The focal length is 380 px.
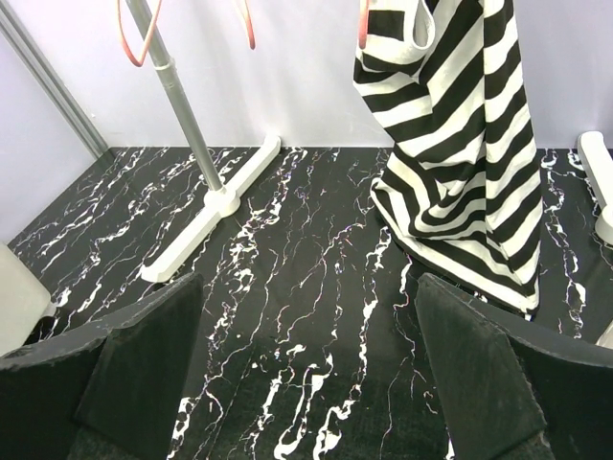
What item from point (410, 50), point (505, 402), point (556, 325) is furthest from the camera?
point (556, 325)

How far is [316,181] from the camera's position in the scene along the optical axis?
66.2cm

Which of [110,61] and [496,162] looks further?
[110,61]

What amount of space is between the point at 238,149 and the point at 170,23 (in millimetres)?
255

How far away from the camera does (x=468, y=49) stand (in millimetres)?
301

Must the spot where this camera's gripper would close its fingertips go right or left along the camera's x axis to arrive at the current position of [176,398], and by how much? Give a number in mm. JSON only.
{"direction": "left", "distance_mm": 42}

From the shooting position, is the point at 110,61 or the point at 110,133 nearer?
the point at 110,61

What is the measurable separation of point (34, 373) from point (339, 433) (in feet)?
1.210

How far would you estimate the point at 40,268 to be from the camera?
64.9 cm

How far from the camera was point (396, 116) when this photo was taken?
1.258 feet

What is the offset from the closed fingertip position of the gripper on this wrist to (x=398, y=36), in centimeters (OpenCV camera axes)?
(7.1, -17.2, 14.0)

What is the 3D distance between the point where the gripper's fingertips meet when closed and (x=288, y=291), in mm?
366

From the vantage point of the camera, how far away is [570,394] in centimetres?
6.1

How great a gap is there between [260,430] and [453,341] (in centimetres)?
34.6

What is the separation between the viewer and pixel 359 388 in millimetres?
401

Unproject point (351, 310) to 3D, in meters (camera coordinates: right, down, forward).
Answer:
(0.052, 0.096, 0.469)

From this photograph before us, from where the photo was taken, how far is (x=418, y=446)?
353mm

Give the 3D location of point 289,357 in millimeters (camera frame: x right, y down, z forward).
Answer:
(-24, 146, 442)

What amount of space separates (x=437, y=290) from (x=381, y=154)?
1.915 ft

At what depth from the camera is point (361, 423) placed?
0.377 meters

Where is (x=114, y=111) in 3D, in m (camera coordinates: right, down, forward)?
(-0.435, -0.272, 0.827)

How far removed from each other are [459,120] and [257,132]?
497mm

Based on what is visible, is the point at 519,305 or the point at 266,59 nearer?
the point at 519,305

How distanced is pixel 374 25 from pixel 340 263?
0.991 ft

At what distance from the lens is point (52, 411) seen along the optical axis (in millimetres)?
64

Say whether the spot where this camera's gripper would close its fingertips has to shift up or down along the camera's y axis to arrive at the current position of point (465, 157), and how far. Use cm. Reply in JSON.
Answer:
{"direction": "up", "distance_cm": 8.9}

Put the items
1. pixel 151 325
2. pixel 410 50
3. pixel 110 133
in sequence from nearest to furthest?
pixel 151 325, pixel 410 50, pixel 110 133
